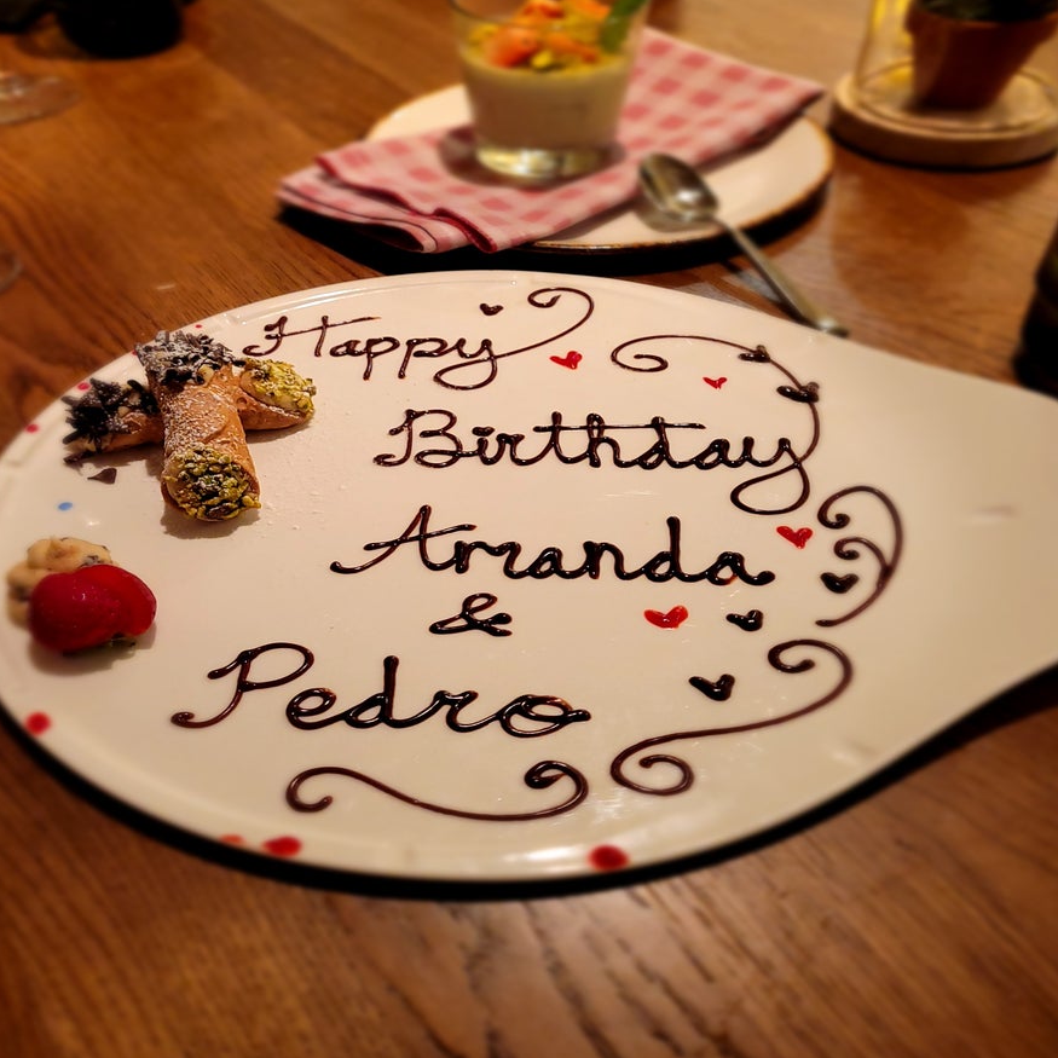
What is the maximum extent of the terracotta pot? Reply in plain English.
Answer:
6 cm.
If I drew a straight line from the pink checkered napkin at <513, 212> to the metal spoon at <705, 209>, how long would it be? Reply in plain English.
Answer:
It's about 7 cm.
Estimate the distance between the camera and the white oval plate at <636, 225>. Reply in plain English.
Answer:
Roughly 54 cm from the viewpoint.
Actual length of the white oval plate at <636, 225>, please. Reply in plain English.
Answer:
17 cm or so.
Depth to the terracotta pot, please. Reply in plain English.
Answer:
I'd say 56 cm.
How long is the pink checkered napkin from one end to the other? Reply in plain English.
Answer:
Estimated 22 cm.
